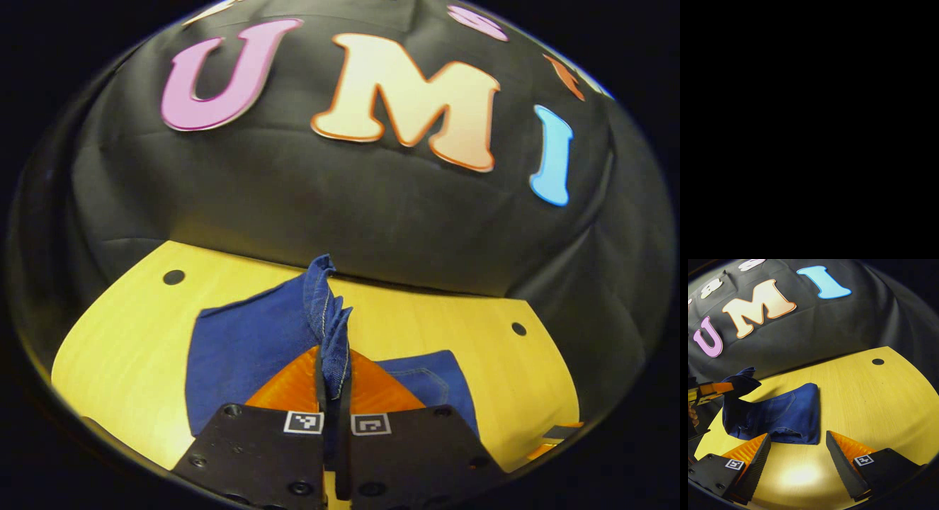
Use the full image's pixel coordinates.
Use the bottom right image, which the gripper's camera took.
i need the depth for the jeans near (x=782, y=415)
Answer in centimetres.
33.5 centimetres
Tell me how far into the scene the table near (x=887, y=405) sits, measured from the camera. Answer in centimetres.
26.5 centimetres
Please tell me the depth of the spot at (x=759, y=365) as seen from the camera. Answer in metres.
0.610 metres
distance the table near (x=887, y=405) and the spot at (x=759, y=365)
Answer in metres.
0.666 metres
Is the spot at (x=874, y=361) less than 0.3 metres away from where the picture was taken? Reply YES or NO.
NO
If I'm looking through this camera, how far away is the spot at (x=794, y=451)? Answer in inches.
9.7 inches
